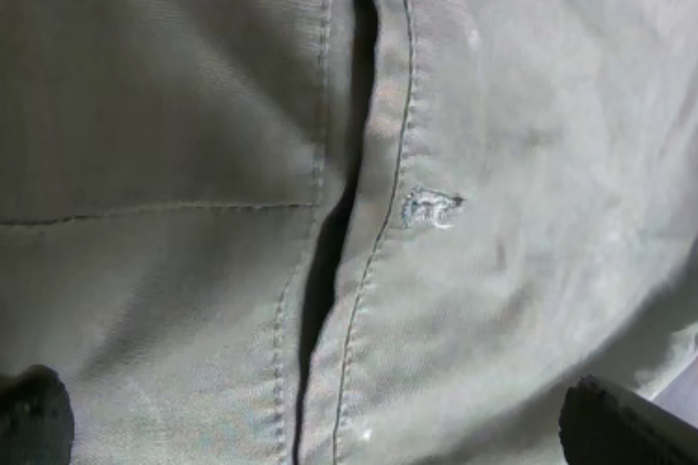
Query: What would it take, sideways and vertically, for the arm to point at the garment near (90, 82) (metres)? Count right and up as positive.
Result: (-0.035, +0.046)
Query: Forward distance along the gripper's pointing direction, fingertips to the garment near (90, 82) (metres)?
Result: 0.024
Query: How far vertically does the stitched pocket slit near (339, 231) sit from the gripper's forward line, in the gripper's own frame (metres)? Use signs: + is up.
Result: +0.002
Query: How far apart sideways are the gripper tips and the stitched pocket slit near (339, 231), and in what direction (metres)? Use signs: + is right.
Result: +0.006
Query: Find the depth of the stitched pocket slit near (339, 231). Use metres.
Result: 0.141
